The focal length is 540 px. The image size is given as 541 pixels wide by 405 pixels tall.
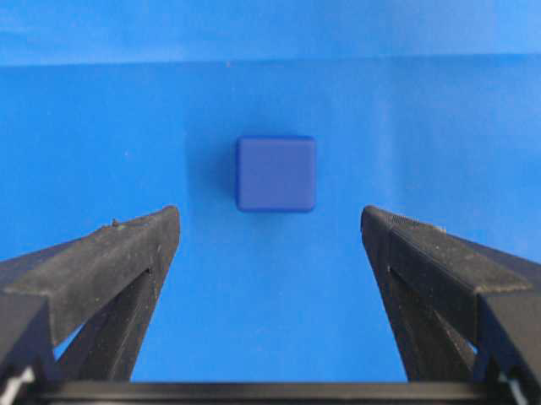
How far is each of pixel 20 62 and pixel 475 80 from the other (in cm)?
25.5

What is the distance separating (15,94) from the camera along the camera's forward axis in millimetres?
297

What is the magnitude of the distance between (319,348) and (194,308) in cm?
7.8

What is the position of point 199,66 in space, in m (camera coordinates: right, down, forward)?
(-0.034, -0.074, 0.299)

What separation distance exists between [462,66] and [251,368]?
21.4cm

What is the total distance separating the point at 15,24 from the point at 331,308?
0.24m

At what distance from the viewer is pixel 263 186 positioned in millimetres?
266

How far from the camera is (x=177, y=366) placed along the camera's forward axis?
1.044 ft

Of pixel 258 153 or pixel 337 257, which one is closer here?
pixel 258 153

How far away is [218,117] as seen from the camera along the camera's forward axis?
0.994 ft

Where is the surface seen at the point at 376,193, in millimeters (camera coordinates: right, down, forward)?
(67, -3, 311)

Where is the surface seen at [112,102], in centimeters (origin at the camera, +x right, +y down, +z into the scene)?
(-8.3, -5.4, 30.0)

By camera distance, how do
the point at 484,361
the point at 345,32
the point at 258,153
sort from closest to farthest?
the point at 484,361 < the point at 258,153 < the point at 345,32

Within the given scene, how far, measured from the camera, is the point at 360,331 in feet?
1.05

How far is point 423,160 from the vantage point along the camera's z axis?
0.31m

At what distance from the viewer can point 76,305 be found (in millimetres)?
97

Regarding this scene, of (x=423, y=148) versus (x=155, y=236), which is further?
(x=423, y=148)

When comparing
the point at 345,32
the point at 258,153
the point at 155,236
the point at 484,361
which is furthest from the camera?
the point at 345,32

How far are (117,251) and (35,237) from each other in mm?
213

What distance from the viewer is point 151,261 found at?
5.56 inches

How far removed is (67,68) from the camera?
296 mm

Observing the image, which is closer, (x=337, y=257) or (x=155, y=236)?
(x=155, y=236)

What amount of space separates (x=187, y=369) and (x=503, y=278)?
25.2 cm
